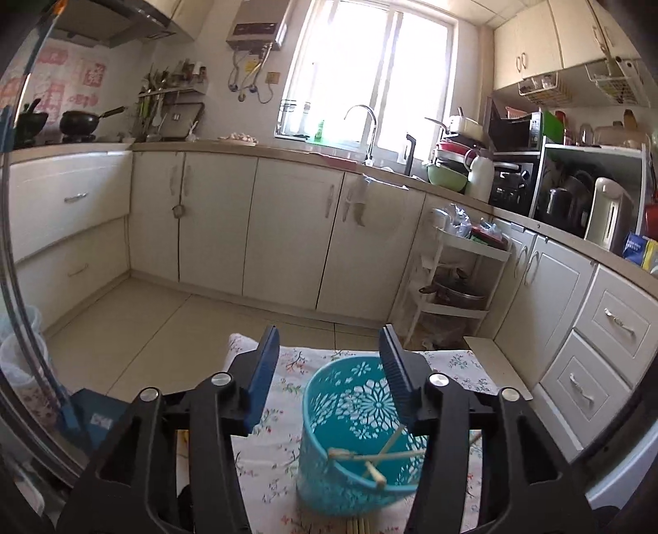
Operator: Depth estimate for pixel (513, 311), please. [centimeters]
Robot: 79.6 cm
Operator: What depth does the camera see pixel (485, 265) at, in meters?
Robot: 1.015 m
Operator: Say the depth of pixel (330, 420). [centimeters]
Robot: 22.6 cm
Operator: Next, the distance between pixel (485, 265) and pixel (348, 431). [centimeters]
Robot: 106.7 cm
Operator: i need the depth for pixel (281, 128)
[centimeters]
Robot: 141.6 cm
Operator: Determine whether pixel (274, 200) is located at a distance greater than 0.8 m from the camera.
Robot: yep
